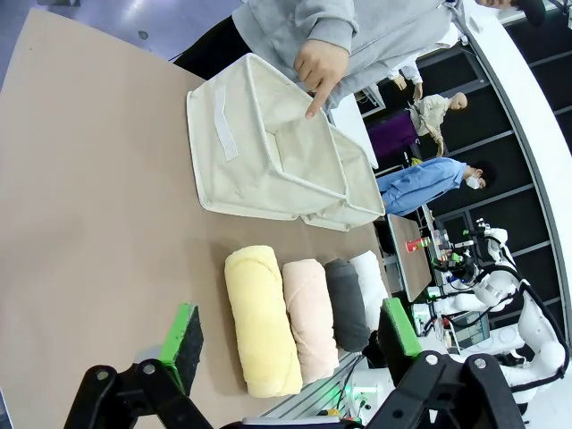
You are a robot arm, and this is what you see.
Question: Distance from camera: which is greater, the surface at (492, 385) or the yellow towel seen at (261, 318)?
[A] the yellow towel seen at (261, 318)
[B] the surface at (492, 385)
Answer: [A] the yellow towel seen at (261, 318)

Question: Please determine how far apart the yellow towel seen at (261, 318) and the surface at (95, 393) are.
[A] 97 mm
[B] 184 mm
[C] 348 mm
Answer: [C] 348 mm

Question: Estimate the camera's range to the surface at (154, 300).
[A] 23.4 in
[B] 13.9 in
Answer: [B] 13.9 in

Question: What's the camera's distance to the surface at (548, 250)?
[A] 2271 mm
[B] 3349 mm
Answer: [B] 3349 mm

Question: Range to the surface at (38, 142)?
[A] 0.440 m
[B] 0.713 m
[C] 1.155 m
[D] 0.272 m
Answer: [D] 0.272 m

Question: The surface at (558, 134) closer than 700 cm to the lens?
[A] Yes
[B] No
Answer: [A] Yes

